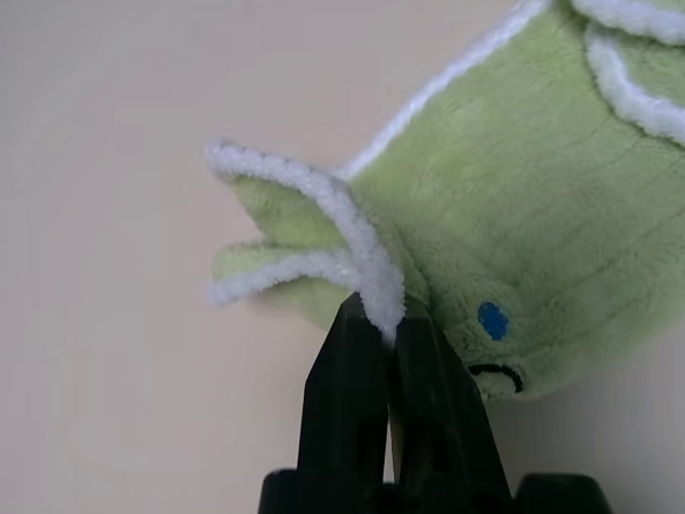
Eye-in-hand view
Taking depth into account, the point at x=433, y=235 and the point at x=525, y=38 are 9 cm apart.
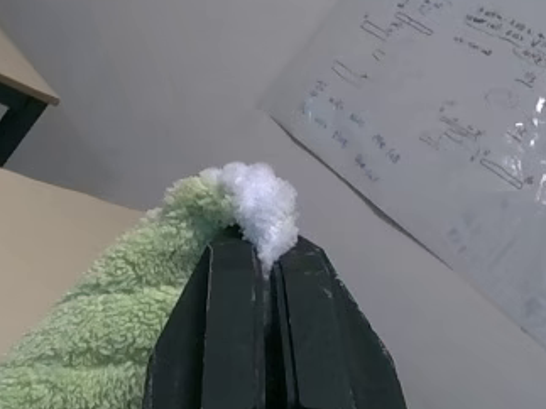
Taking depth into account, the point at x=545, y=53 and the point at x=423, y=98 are 26 cm apart.
